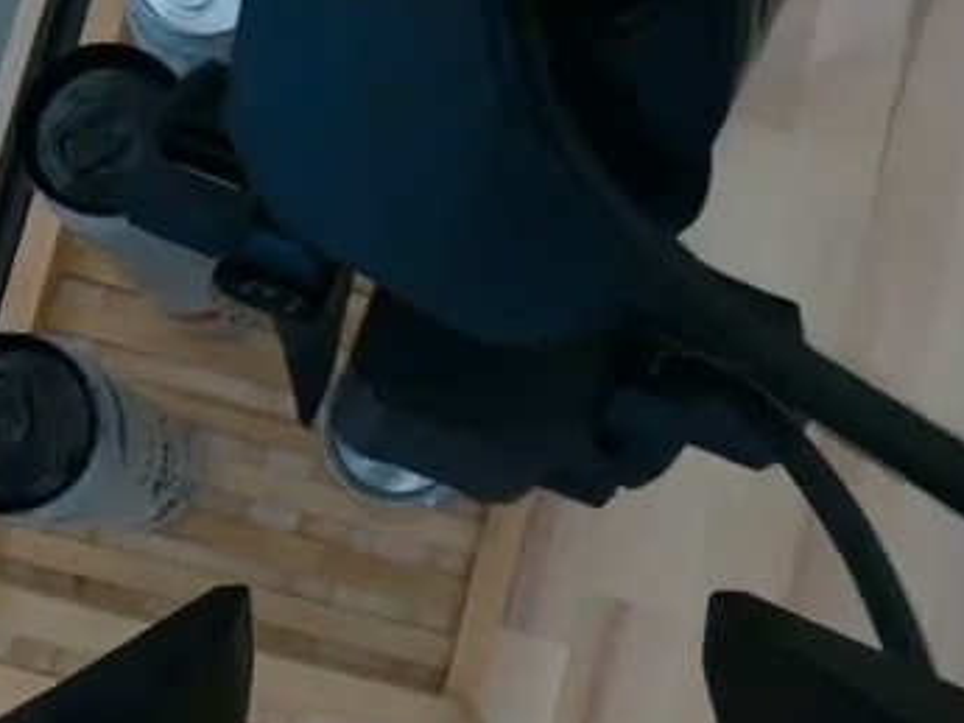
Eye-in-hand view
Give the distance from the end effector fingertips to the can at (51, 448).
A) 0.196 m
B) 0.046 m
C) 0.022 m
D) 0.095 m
A)
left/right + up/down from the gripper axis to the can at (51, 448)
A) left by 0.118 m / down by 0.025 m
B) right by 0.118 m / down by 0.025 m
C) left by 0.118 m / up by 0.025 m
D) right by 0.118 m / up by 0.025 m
A)
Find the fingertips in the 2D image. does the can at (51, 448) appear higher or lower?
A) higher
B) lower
A)
